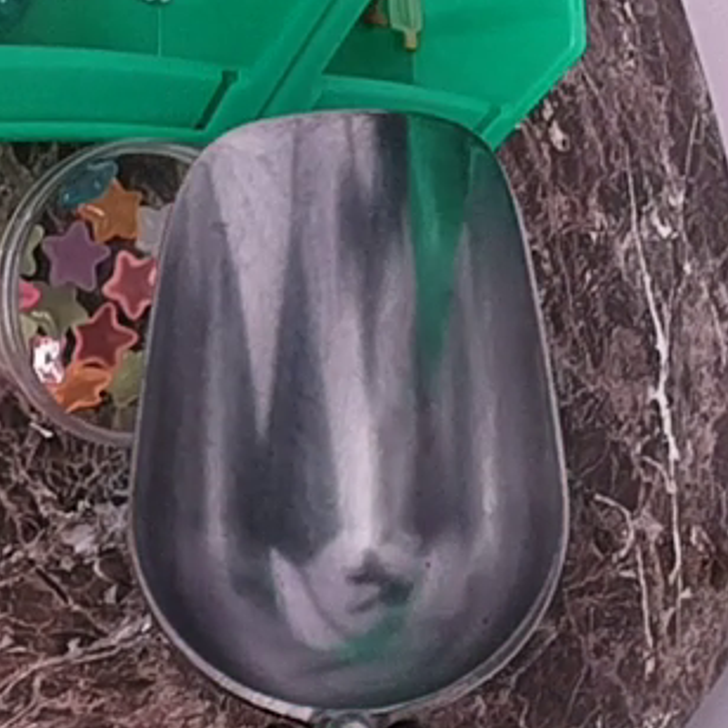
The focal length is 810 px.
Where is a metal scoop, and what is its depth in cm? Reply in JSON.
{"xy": [351, 533], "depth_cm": 10.6}
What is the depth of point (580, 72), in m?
0.39
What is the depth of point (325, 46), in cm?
20.9
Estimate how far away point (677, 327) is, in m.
0.46
